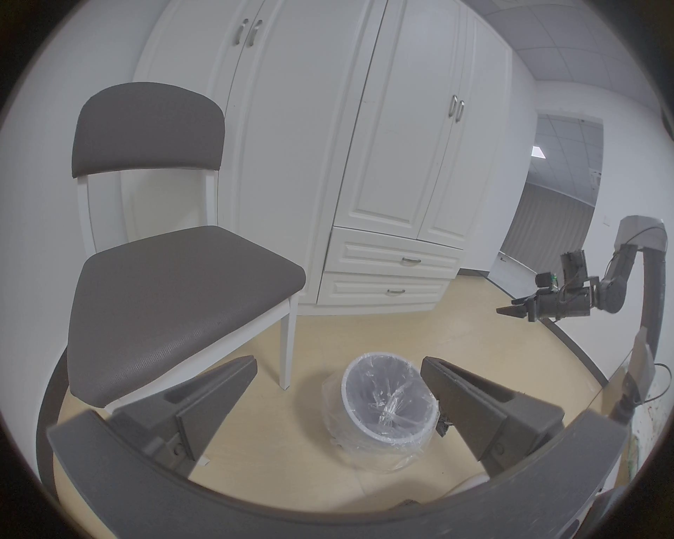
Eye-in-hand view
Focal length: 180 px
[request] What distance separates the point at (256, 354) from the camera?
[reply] about 606 mm
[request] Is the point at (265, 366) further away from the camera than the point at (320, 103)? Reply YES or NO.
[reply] YES
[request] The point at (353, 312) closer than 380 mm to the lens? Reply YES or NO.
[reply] NO
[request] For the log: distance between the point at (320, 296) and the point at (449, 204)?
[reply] about 733 mm
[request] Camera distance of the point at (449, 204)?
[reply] about 734 mm
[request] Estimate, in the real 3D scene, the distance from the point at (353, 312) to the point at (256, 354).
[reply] about 503 mm
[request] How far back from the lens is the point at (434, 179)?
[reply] about 654 mm
